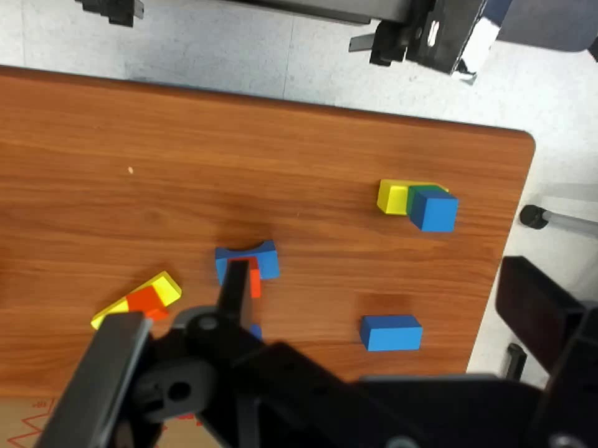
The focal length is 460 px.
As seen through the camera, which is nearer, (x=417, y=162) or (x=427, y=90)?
(x=417, y=162)

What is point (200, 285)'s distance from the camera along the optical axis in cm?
48.4

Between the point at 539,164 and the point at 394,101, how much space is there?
485mm

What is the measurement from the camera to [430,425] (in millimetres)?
84

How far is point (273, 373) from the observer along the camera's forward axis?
0.290 ft

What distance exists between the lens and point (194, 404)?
115 mm

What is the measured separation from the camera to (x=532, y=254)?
56.76 inches

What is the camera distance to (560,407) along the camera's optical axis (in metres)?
0.078

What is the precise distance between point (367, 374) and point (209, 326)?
0.506 meters

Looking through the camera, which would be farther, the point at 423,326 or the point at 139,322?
the point at 423,326

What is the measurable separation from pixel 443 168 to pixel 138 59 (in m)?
0.910

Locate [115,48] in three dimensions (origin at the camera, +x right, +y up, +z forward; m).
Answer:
(-0.441, 0.422, 1.104)

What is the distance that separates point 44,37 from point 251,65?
487 mm

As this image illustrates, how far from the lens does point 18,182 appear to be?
0.420 metres

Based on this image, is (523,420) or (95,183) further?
(95,183)

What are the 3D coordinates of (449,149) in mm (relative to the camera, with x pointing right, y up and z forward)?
(153, 77, 466)

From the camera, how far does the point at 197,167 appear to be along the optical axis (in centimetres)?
43.6
